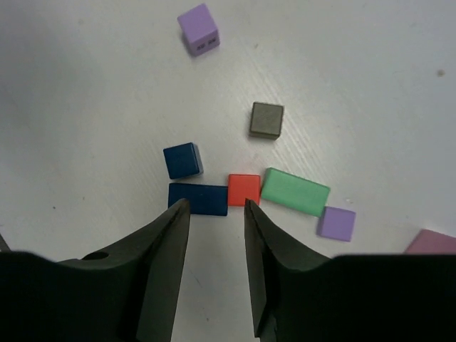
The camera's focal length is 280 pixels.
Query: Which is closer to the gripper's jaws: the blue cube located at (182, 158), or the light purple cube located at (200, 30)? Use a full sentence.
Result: In the comparison of the blue cube located at (182, 158) and the light purple cube located at (200, 30), the gripper's nearest is the blue cube.
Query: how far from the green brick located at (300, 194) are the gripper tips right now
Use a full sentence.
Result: The gap from the gripper tips to the green brick located at (300, 194) is around 13.0 cm.
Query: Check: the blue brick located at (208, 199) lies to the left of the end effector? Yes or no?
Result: yes
